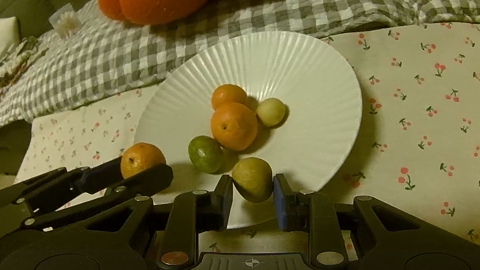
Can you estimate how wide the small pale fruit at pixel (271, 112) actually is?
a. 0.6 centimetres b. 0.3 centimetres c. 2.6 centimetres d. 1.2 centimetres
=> c. 2.6 centimetres
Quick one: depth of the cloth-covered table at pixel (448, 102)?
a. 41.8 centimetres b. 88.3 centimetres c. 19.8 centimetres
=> c. 19.8 centimetres
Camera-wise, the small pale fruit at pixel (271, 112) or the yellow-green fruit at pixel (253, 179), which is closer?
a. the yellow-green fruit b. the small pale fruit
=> a. the yellow-green fruit
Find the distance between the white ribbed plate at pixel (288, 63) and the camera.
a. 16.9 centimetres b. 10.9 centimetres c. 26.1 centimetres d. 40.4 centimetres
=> c. 26.1 centimetres
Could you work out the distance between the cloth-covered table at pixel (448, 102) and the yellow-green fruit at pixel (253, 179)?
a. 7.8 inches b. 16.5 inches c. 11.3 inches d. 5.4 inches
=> a. 7.8 inches
